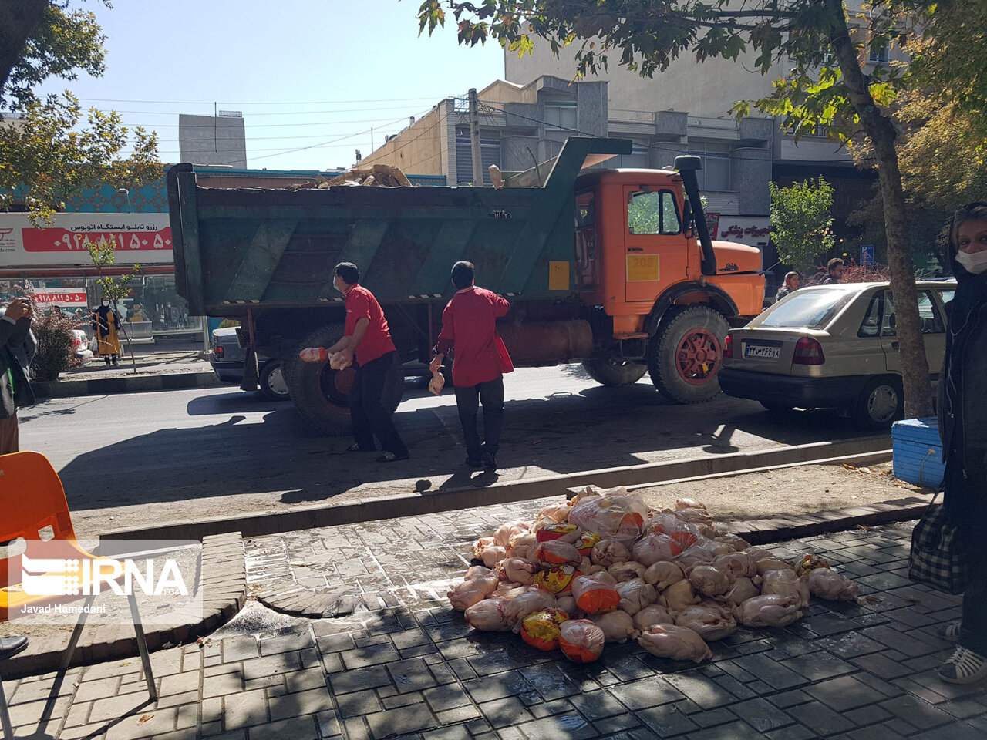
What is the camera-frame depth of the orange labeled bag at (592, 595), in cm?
335.7
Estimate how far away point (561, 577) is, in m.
3.607
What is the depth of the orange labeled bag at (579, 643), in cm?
307.4
